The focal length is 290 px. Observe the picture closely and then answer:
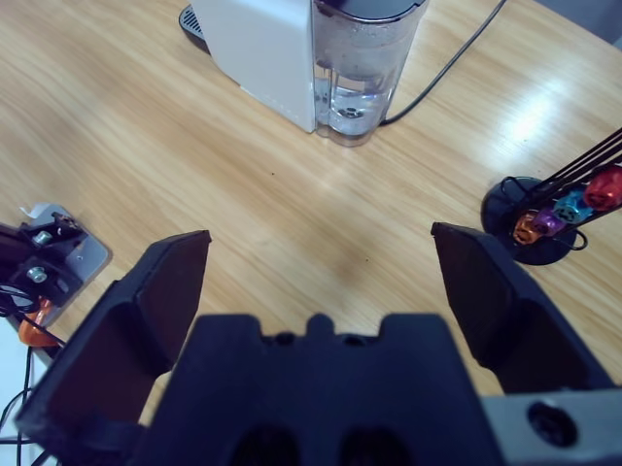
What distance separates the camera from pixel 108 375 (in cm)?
6.6

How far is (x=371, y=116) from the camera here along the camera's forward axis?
0.331 meters

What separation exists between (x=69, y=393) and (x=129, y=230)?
0.347 m

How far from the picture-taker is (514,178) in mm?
352

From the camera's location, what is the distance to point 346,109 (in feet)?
1.037

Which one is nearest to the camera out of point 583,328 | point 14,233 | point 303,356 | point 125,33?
point 303,356

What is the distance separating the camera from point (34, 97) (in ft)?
1.313

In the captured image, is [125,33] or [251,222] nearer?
[251,222]

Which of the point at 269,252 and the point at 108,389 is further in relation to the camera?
the point at 269,252

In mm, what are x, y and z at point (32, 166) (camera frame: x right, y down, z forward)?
(-380, -107, 371)

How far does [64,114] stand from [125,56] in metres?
0.121

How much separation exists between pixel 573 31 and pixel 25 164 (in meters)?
0.820

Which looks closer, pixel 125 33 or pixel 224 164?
pixel 224 164

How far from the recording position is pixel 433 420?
0.042 meters

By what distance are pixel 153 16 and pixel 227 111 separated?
0.226 m

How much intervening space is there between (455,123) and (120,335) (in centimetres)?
43.2

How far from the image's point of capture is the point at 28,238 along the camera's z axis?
29.8cm

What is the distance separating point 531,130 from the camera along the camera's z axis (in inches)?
14.98

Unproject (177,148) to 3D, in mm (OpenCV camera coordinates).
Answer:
(-185, -129, 376)

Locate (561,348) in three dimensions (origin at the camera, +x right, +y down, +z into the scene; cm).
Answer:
(5.2, 2.2, 6.1)

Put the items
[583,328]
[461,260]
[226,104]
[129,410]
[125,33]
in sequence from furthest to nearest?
[125,33] → [226,104] → [583,328] → [461,260] → [129,410]

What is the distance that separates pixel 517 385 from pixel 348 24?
0.255m

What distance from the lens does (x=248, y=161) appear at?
371mm
